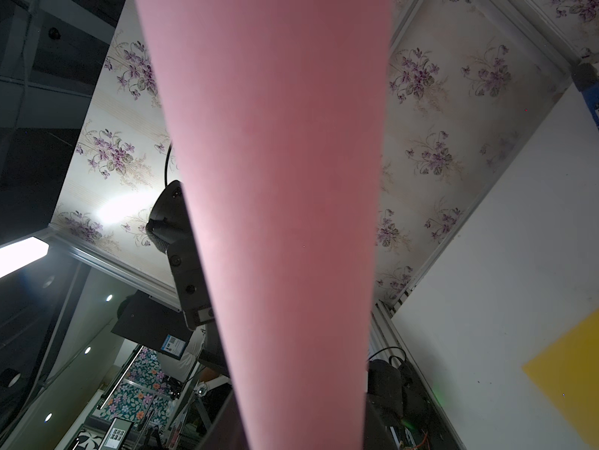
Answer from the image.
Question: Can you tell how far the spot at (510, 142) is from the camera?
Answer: The camera sees the spot at (510, 142) at a depth of 69.1 centimetres.

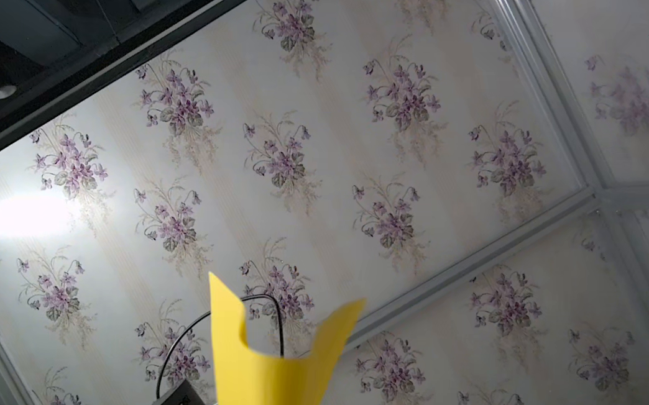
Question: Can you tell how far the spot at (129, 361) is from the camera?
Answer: The camera sees the spot at (129, 361) at a depth of 68.3 centimetres.

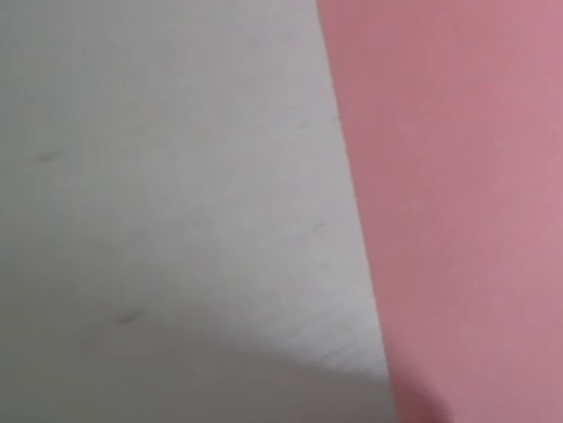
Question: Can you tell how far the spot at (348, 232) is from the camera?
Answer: The camera sees the spot at (348, 232) at a depth of 8.3 centimetres.

